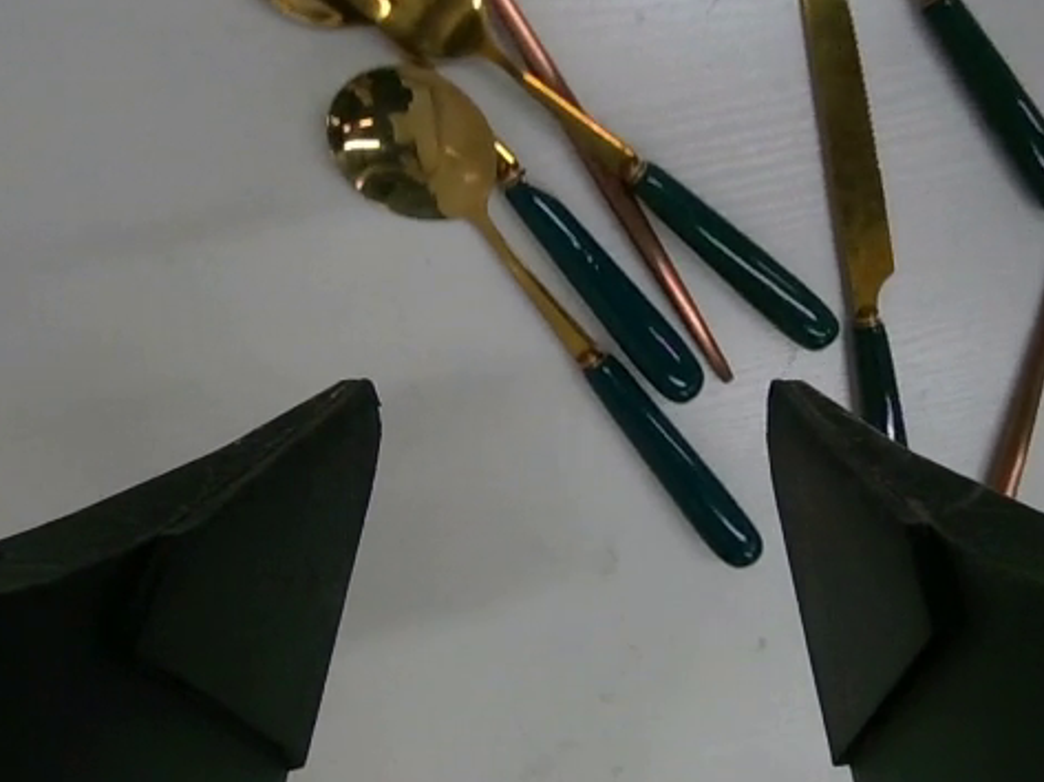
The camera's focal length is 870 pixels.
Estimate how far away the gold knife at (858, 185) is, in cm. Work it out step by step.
Actual size ~ 1.6 cm
Edges: (828, 190), (881, 182)
Size in pixels = sqrt((881 - 828)**2 + (190 - 182)**2) = 54 px
Depth = focal length * actual size / size in pixels = 870 * 1.6 / 54 = 25.8 cm
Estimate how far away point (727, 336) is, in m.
0.264
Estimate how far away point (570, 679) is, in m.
0.283
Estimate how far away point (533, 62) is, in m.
0.232
